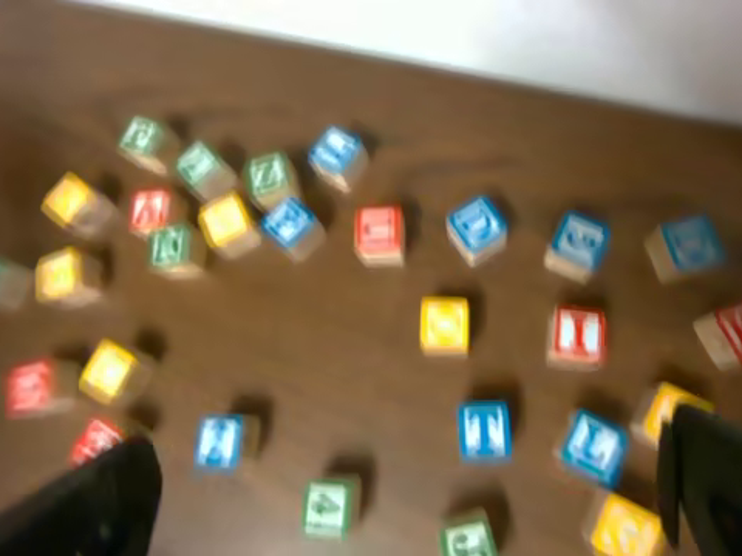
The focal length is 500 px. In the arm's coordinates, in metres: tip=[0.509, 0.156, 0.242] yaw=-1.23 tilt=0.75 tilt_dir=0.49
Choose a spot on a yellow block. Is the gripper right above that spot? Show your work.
Yellow block: at (442, 309)
Spot straight below the gripper: (446, 446)
Offset right in the image ≈ 0.000 m
Offset up in the image ≈ 0.084 m
Image right, in the arm's axes = (cos(yaw), sin(yaw)) = (cos(-1.23), sin(-1.23)) = (0.334, -0.942)
Image up, in the arm's axes = (-sin(yaw), cos(yaw)) = (0.942, 0.334)
Move = offset right × image right + offset up × image up = 0.000 × (0.334, -0.942) + 0.084 × (0.942, 0.334) = (0.079, 0.028) m
Target = tip + move = (0.509, 0.156) + (0.079, 0.028) = (0.588, 0.184) m
Distance to move = √(0.079² + 0.028²) = 0.084 m
Lined up (within 0.02 m)? 0.084 ≥ 0.02, so no
